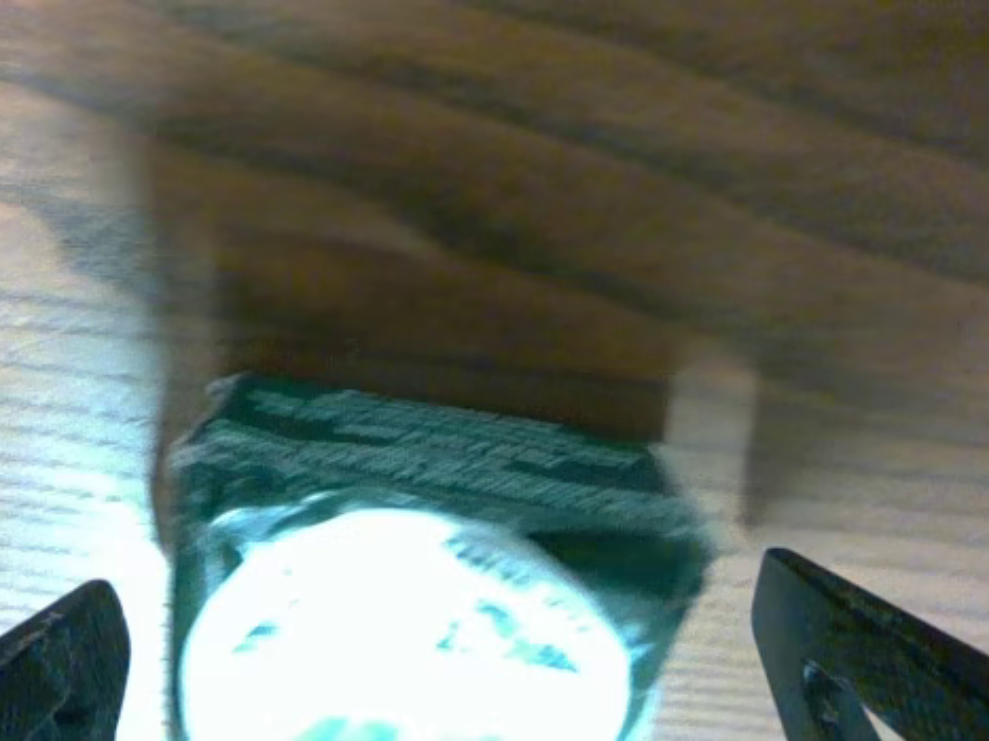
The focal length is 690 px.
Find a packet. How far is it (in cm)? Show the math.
Pixel: (443, 557)
Opposite edges: (174, 568), (704, 568)
Span in the image = 704 − 174 = 530 px
Actual span ≈ 6.3 cm
Distance = focal length × actual span ÷ span in the image = 690 × 6.3 ÷ 530 = 8.2 cm
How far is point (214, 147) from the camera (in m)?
0.09
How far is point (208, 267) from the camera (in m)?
0.09
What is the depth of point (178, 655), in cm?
8.4
